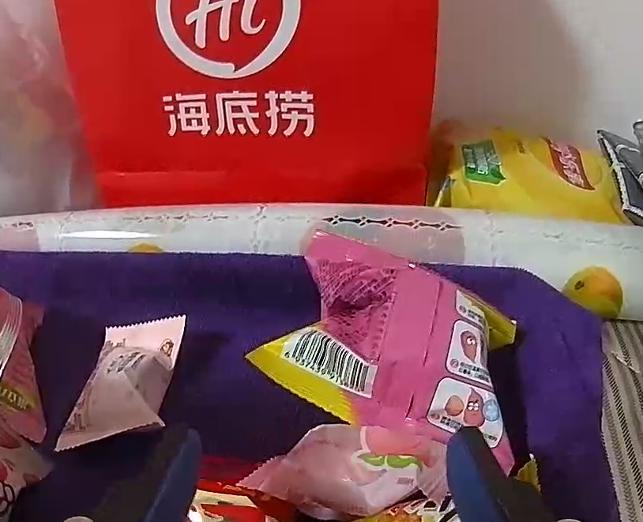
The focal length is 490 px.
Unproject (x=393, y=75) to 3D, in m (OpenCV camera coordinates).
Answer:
(0.038, -0.099, 0.244)

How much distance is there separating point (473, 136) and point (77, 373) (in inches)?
11.65

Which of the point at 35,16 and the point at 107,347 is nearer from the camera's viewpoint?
the point at 107,347

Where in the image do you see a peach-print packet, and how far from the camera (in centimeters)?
(355, 471), 13.5 centimeters

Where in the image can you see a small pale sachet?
[124,388]

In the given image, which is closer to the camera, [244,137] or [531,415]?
[531,415]

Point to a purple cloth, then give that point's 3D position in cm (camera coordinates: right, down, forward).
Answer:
(236, 317), at (-4.3, 2.9, 24.6)

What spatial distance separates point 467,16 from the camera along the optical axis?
318 mm

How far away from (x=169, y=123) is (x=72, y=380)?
6.40 inches

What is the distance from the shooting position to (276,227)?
254 millimetres

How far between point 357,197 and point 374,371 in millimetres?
143

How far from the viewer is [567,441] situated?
15.4 centimetres

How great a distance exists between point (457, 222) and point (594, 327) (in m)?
0.090

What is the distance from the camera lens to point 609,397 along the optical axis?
208 mm

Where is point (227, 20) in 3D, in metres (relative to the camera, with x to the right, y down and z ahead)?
(-0.050, -0.132, 0.240)

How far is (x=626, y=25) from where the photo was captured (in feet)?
0.957

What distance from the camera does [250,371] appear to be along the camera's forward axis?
0.221 metres

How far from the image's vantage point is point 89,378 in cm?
22.1

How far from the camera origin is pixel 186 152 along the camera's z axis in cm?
29.6

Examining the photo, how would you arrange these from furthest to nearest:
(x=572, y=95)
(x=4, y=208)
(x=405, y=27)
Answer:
(x=572, y=95)
(x=4, y=208)
(x=405, y=27)
